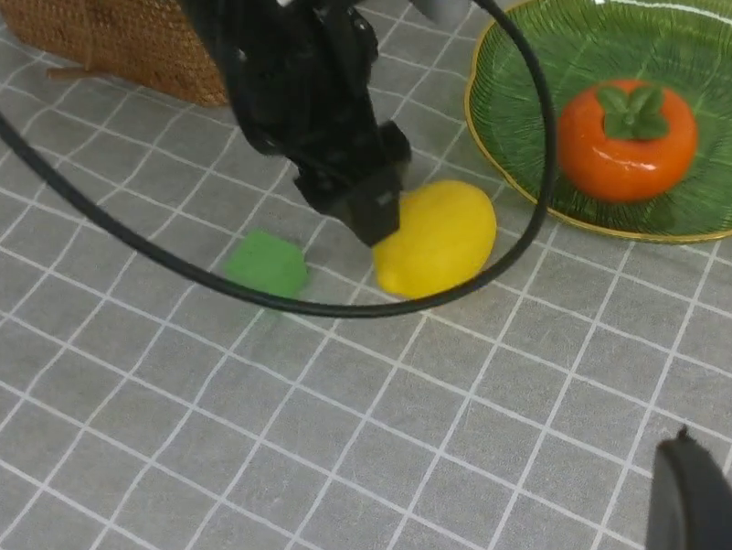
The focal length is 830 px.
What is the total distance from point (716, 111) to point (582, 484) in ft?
0.994

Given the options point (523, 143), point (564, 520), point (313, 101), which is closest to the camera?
point (313, 101)

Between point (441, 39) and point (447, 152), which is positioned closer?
point (447, 152)

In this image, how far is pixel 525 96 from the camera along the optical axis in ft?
2.006

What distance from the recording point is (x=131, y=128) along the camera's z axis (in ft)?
2.101

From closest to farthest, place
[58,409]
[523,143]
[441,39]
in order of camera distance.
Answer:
1. [58,409]
2. [523,143]
3. [441,39]

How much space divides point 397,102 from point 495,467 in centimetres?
29.5

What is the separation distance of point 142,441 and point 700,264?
362 millimetres

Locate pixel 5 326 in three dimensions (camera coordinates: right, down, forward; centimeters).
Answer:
(-23.2, 3.3, 55.3)

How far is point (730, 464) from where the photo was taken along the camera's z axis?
44.7cm

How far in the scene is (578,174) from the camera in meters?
0.528

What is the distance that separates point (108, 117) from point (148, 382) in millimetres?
236

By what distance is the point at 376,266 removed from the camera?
0.510m

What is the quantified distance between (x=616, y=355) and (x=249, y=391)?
223 mm

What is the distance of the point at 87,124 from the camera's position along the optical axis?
0.648m

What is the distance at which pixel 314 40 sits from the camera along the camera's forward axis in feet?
1.157

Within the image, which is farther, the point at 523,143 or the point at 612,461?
the point at 523,143

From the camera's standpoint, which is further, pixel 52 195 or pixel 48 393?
pixel 52 195

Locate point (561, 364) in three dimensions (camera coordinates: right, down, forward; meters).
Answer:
(0.118, 0.054, 0.493)

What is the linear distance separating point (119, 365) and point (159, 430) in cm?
5.5

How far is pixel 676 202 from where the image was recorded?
1.792 ft

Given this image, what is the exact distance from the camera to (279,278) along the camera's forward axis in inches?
20.25

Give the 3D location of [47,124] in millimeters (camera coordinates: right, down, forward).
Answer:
(-241, -114, 652)
